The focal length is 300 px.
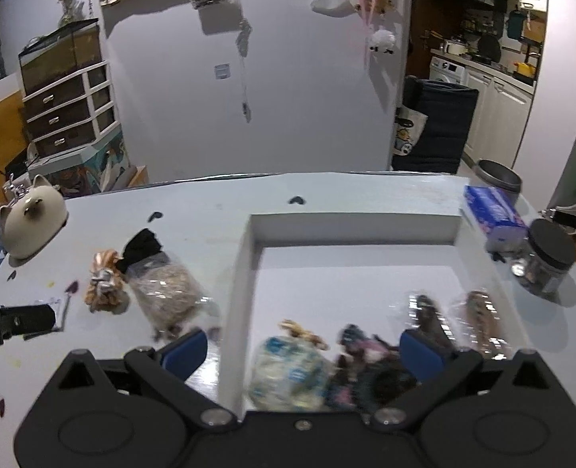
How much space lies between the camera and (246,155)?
1.232 metres

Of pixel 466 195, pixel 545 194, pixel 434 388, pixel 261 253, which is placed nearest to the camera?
pixel 434 388

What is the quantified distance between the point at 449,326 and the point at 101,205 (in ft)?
2.269

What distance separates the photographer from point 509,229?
1.239 feet

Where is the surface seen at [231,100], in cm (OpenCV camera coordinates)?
(-22.7, -53.1, 107.7)

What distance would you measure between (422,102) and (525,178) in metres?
1.057

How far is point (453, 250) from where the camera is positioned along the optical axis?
0.412 m

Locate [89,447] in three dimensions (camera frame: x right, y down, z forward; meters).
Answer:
(-0.040, 0.039, 0.036)

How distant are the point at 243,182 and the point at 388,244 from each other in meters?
0.308

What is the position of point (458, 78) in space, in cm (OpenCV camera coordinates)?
(150.1, -145.4, 209.8)

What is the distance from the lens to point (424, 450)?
39mm

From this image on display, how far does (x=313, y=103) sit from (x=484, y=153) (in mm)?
1722

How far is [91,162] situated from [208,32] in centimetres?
63.9

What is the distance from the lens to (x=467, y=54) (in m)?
1.985

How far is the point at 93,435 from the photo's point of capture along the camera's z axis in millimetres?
39

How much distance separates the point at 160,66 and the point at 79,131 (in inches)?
15.60

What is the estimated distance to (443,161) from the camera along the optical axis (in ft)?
4.267

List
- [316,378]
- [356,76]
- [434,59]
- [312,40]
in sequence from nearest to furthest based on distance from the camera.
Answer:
[316,378] → [312,40] → [356,76] → [434,59]

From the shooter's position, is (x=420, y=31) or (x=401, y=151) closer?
(x=401, y=151)

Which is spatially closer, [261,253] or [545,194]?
[261,253]

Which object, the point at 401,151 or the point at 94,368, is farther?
the point at 401,151

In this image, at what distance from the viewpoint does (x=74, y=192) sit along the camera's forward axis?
913 mm

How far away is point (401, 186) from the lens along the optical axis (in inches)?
21.94
